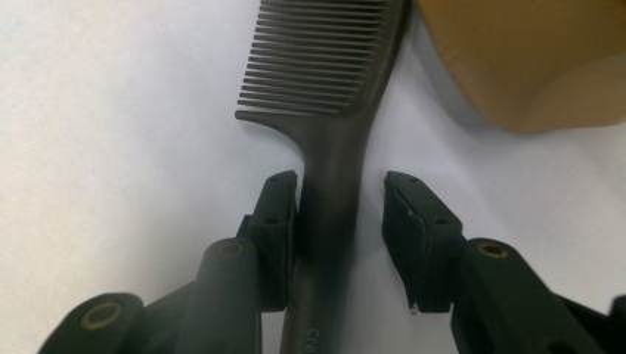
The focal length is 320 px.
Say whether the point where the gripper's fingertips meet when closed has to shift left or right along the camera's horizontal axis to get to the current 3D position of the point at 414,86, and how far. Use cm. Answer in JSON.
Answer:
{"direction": "right", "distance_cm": 2.6}

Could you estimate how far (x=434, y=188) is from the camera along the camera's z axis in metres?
0.109

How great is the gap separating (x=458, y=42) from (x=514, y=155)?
0.044 m

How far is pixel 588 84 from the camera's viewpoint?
0.069 m

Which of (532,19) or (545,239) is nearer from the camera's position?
(532,19)

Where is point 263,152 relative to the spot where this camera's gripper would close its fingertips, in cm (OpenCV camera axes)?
(-2.6, -1.5, 0.3)

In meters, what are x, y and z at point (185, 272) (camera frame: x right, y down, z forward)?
(-0.046, 0.035, 0.117)

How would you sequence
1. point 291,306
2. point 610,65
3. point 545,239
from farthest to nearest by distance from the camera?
point 545,239 > point 291,306 > point 610,65

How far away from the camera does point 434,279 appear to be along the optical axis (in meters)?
0.070

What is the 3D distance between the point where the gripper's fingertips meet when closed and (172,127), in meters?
0.067

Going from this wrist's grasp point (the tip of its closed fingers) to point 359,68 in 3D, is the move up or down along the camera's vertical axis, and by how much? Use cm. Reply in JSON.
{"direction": "up", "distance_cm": 3.7}

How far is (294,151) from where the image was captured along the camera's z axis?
0.339ft

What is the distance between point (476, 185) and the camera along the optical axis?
0.352 ft

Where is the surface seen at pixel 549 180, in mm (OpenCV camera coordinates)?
(78, 1, 105)

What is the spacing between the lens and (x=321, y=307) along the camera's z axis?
83mm

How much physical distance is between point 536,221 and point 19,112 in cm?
19.6

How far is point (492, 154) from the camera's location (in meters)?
0.107

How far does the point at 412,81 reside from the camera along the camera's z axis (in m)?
0.111

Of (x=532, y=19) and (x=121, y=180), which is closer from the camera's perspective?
(x=532, y=19)

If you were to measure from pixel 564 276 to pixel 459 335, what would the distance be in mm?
64

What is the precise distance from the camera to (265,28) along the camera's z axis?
9.7 centimetres

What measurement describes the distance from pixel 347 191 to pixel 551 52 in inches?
2.16

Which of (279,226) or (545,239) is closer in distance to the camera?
(279,226)

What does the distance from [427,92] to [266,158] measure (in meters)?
0.061

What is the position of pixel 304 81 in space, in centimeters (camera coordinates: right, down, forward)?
(-0.2, -2.7, 9.3)

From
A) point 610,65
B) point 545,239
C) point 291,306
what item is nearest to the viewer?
point 610,65

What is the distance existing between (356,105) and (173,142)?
72mm
